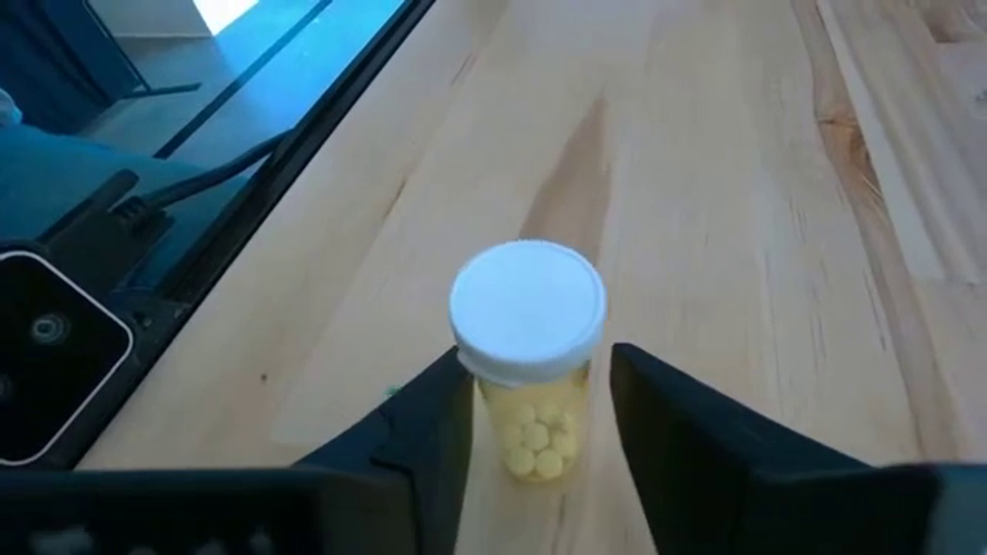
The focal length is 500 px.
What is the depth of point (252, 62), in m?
2.166
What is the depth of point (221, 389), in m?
0.150
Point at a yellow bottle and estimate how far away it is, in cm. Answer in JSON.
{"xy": [529, 293], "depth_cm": 8.2}
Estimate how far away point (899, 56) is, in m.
0.231
